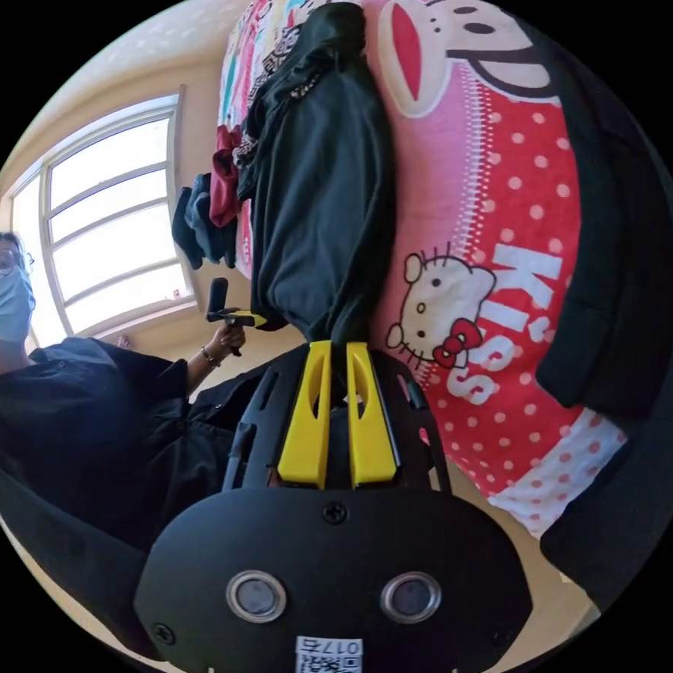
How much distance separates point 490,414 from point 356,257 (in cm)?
13.5

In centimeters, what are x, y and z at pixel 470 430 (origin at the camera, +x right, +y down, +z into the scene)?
(9.2, 6.2, 11.9)

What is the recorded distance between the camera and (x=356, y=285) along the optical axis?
0.15 metres

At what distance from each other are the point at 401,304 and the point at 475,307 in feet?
0.17

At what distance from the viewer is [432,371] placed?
135mm

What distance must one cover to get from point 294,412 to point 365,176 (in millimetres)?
160

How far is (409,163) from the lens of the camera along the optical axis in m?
0.11

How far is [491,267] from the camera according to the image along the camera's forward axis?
0.09 metres

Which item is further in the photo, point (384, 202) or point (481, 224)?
point (384, 202)

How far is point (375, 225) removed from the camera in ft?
0.44

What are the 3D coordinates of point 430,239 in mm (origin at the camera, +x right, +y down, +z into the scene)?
(58, -60, 116)

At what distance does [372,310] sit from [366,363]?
0.07 meters

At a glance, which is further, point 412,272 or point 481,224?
point 412,272

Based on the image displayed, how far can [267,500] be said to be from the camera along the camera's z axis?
44mm

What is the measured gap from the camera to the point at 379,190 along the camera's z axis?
0.401ft

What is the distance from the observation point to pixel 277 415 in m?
0.07

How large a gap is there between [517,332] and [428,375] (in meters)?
0.07

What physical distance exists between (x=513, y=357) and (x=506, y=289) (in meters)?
0.04

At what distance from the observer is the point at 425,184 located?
10.7 cm

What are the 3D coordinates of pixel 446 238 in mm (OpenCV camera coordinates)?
(64, -57, 108)
